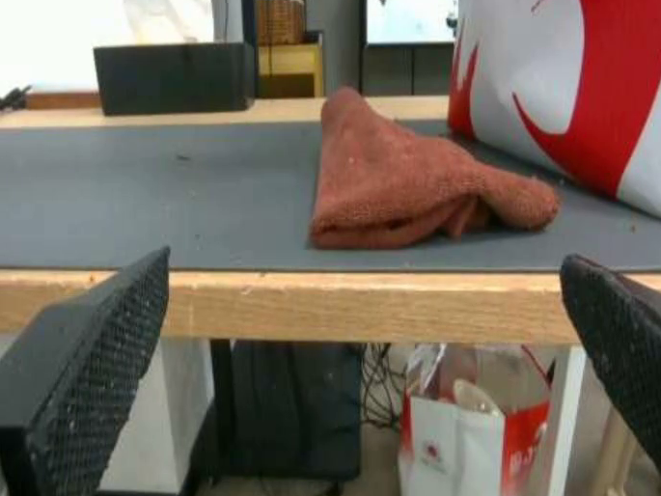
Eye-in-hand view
**What's the distance from my viewpoint to the spot at pixel (418, 112)? Give it in cm. Return JSON.**
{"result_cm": 69.3}

**The spot at pixel (183, 367) to the spot at pixel (620, 325), how far? Give it in cm. Return JSON.**
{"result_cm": 122.4}

**Which has the larger depth value, the spot at pixel (620, 325) or the spot at pixel (183, 367)? Return JSON.**
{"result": "spot at pixel (183, 367)"}

**Work out how far the spot at pixel (440, 287) is from the camera's viewpoint. Give it in cm. Return JSON.**
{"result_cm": 21.9}

**Depth ordering question: the spot at pixel (151, 385) in front of the spot at pixel (77, 37) relative to the camera? Return JSON.**
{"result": false}

**Tell me how far into the scene the spot at pixel (520, 4) sits, measured from the camera. Give it in cm. Return JSON.**
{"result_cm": 37.1}

